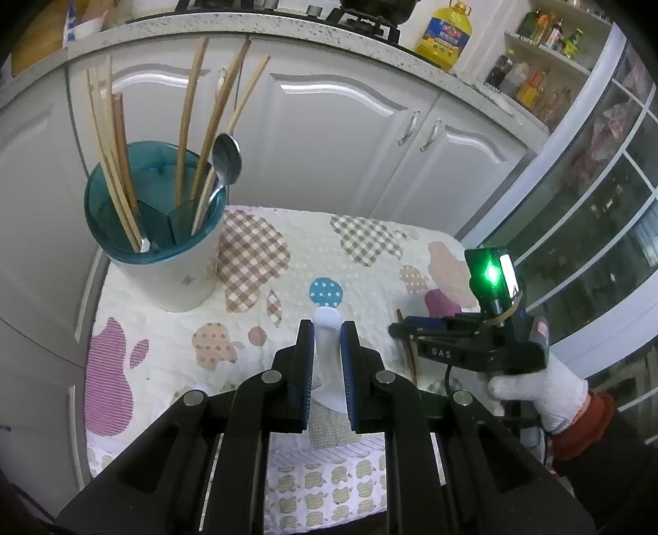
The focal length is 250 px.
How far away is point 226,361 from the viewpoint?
225 millimetres

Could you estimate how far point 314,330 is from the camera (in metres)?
0.114

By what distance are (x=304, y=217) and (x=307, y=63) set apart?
0.334 metres

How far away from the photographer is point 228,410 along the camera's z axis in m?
0.065

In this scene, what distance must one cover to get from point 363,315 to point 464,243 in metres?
0.888

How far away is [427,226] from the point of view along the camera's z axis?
0.911 metres

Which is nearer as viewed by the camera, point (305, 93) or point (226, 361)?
point (226, 361)

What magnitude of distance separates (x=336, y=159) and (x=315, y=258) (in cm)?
39.2

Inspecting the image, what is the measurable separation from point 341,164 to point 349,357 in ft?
2.032

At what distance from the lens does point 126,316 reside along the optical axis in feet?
0.686

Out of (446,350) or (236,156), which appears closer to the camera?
(236,156)

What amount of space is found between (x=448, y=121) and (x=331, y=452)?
720 millimetres

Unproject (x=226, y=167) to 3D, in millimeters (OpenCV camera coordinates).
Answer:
(-76, -78, 174)

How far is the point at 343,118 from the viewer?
507mm

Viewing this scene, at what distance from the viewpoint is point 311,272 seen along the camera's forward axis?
1.025 feet

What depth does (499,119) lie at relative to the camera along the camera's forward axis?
1.568 feet

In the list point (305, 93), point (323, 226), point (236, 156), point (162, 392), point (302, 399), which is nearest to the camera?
point (302, 399)

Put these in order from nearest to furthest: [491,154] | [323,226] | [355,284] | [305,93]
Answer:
[355,284], [323,226], [305,93], [491,154]

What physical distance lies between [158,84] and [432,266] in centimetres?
64.4

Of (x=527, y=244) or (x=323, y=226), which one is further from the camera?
(x=527, y=244)

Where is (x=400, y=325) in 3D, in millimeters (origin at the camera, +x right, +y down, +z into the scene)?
(88, 66, 282)

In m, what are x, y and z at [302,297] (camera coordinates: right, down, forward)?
(-0.027, 0.032, 0.290)

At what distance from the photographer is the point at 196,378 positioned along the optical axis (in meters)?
0.205
